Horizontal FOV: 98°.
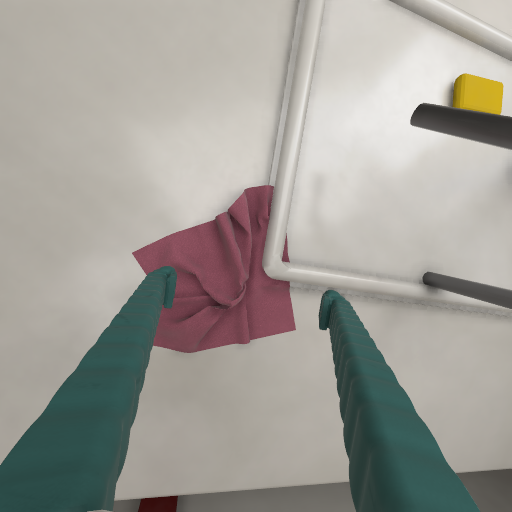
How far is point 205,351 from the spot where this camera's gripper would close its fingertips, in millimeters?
188

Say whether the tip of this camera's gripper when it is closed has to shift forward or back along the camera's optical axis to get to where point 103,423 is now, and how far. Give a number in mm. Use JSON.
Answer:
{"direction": "back", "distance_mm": 239}

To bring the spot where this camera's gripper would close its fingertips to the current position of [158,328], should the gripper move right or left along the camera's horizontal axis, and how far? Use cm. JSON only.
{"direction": "left", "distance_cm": 15.9}

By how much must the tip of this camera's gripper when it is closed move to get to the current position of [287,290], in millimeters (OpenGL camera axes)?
(72, -15, -138)

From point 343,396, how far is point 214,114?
0.442 metres

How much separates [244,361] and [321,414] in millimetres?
215

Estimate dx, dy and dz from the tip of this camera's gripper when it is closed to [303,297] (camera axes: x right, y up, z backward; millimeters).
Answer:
(106, -31, -150)

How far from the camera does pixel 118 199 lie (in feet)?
1.203

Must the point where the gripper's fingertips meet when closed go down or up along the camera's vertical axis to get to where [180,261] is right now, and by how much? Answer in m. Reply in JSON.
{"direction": "up", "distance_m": 0.043}

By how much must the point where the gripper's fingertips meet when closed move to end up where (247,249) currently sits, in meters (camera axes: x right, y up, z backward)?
(-0.006, 0.065, -0.108)

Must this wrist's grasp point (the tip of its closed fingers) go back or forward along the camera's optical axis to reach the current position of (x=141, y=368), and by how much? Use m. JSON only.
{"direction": "back", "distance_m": 0.205}

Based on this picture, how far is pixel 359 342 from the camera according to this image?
0.480ft

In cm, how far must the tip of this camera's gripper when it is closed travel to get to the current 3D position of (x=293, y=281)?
14.6

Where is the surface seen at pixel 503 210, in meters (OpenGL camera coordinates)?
(0.604, 0.111, -0.540)

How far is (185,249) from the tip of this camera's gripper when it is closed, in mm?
162

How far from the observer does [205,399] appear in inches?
16.40

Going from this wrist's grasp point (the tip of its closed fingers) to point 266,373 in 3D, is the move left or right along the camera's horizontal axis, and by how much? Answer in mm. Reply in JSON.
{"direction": "right", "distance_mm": 31}

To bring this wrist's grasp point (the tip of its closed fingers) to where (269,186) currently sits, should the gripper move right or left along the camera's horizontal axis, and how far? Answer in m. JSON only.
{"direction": "right", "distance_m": 0.034}

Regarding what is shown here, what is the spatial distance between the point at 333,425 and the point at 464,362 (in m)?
0.374

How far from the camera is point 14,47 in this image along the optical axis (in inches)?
12.85
